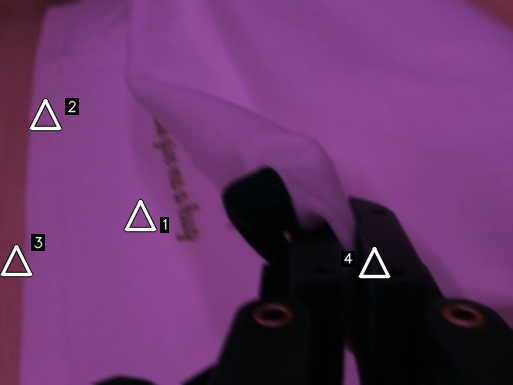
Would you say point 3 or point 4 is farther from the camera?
Point 3.

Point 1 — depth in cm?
20.0 cm.

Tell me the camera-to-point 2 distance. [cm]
28.4 cm.

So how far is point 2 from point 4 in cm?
25.6 cm.

